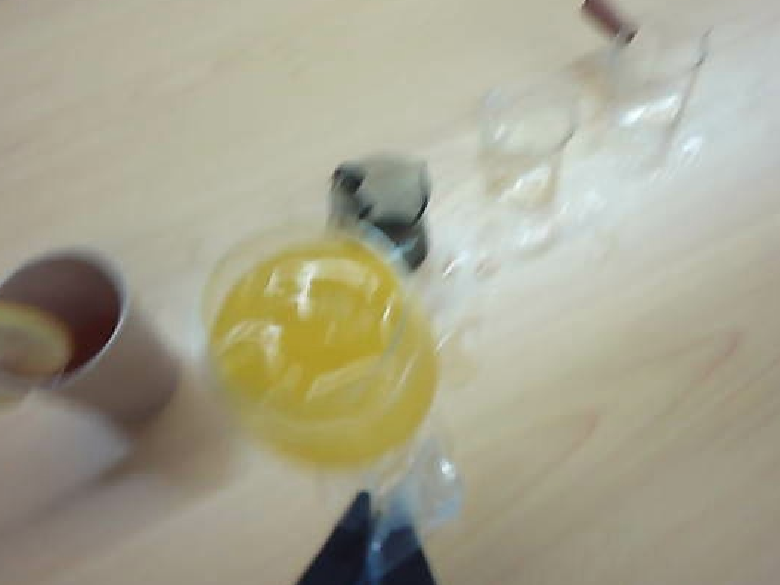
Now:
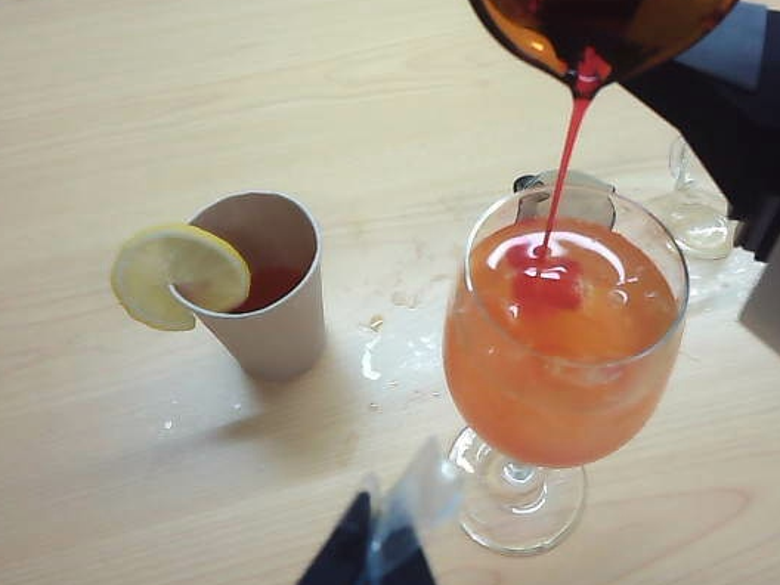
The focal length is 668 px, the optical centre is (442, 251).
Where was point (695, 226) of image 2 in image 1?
[518, 178]
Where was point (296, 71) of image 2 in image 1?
[102, 94]
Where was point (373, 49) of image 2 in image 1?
[179, 54]
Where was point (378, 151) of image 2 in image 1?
[203, 162]
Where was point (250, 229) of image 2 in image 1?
[59, 290]
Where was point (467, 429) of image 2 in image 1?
hidden
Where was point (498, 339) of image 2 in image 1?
[246, 388]
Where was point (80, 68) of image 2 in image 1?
out of view
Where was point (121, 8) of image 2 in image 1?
out of view
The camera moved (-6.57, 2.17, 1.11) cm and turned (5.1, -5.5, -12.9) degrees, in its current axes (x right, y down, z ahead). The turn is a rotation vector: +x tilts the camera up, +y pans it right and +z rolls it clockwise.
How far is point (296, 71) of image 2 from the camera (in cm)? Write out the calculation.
In image 1: (102, 94)
Lens distortion: small
Corrected for the turn = (102, 94) rotated by (-5.1, 5.5, 12.9) degrees = (219, 100)
Parallax in x = 219 - 296 = -77 px
Pixels from centre = 219 - 442 = -223 px
Depth = (focal length · move right - pixels from centre · move ahead) / parallax = (668 · (-6.57) - (-223) · 1.11) / (-77) = (-4388.76 - (-247.53)) / (-77) = -4141.23 / (-77) = 53.8 cm
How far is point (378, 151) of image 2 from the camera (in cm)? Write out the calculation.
In image 1: (203, 162)
Lens distortion: small
Corrected for the turn = (203, 162) rotated by (-5.1, 5.5, 12.9) degrees = (293, 181)
Parallax in x = 293 - 378 = -85 px
Pixels from centre = 293 - 442 = -149 px
Depth = (focal length · move right - pixels from centre · move ahead) / parallax = (668 · (-6.57) - (-149) · 1.11) / (-85) = (-4388.76 - (-165.39)) / (-85) = -4223.37 / (-85) = 49.7 cm
